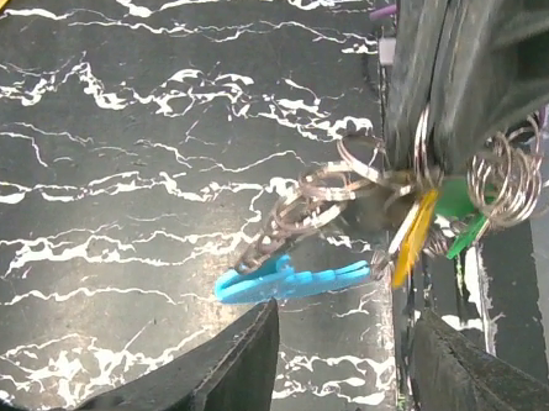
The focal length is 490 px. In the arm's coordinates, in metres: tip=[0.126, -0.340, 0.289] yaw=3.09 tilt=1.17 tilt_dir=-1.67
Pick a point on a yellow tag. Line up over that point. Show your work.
Yellow tag: at (411, 247)
Going straight down, the gripper lands at: (308, 370)
Gap right in the image ≈ 0.018 m
Gap up in the image ≈ 0.017 m
Image right, in the arm's axes = (cos(yaw), sin(yaw)) = (cos(3.09), sin(3.09)) = (-0.999, 0.052)
Image up, in the arm's axes = (-sin(yaw), cos(yaw)) = (-0.052, -0.999)
Move = gap right * image right + gap up * image up = 0.018 * (-0.999, 0.052) + 0.017 * (-0.052, -0.999) = (-0.019, -0.016) m
Target = tip + move = (0.126, -0.340) + (-0.019, -0.016) = (0.107, -0.356) m
Distance to move = sqrt((-0.019)^2 + (-0.016)^2) = 0.025 m
Lined up to begin with (within 0.02 m)? 0.025 >= 0.02, so no
